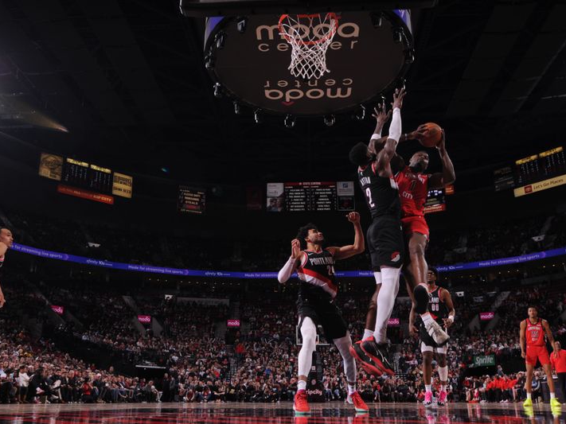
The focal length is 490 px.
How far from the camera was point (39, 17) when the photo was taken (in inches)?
638

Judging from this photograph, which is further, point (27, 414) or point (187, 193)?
point (187, 193)

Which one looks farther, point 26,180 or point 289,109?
point 26,180

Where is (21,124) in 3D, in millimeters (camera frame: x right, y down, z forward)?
(-13787, -4611, 25511)

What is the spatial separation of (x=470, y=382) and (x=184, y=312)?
17.4 meters

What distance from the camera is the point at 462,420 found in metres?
4.17

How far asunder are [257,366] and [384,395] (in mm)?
6286

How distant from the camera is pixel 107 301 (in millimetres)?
28922

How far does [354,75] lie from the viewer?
11652 millimetres

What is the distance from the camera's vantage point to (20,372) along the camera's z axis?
13.4 metres

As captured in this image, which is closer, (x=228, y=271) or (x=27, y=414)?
(x=27, y=414)

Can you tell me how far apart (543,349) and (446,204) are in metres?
26.0

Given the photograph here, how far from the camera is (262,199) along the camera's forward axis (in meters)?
29.7

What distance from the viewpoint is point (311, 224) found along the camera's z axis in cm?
681

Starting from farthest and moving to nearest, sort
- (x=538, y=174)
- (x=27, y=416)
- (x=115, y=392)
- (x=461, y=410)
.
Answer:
(x=538, y=174)
(x=115, y=392)
(x=461, y=410)
(x=27, y=416)

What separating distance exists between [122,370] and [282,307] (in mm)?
12770

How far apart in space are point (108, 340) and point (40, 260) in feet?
27.0

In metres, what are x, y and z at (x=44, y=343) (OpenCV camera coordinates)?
(-10.29, 5.66, 20.89)

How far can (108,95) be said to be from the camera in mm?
21544

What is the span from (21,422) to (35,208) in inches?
1143

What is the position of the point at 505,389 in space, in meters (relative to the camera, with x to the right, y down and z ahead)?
(7.96, 6.34, 17.49)

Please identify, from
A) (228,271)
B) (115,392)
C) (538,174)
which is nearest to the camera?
(115,392)

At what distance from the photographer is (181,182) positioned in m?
32.8
